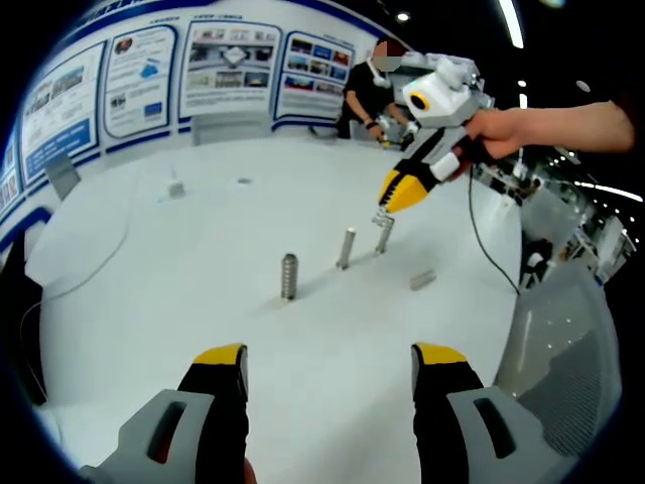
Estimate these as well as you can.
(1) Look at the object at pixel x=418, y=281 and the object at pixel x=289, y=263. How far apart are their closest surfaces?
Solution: 5.9 inches.
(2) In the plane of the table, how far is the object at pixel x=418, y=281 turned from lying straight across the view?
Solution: 27 deg.
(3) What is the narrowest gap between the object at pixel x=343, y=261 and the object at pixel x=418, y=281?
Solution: 3.4 inches.
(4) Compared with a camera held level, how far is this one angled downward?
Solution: 36 deg.
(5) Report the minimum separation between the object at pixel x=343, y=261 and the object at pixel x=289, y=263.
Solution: 3.0 inches.
